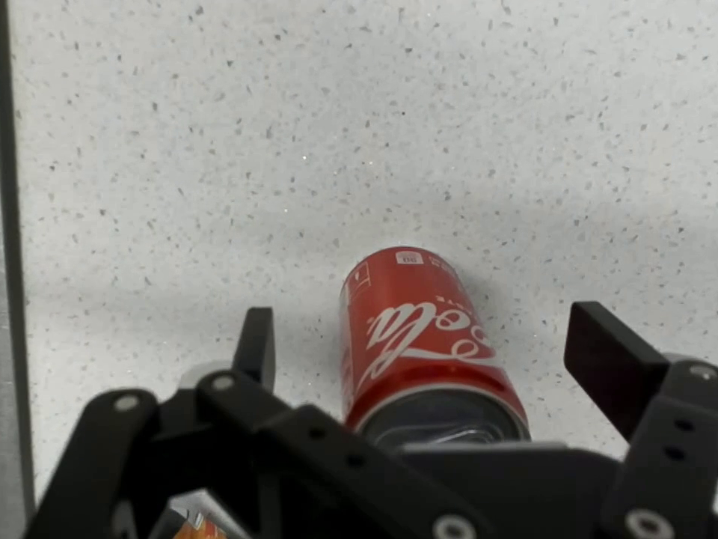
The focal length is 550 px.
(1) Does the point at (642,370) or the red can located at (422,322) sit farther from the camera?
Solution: That would be the red can located at (422,322).
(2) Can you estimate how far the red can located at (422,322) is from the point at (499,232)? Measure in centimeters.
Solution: Straight line: 8 centimeters.
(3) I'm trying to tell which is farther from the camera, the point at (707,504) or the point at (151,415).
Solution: The point at (151,415), by depth.
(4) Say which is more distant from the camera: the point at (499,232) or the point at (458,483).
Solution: Looks like the point at (499,232).
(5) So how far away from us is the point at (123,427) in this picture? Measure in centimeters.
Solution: 10 centimeters, roughly.
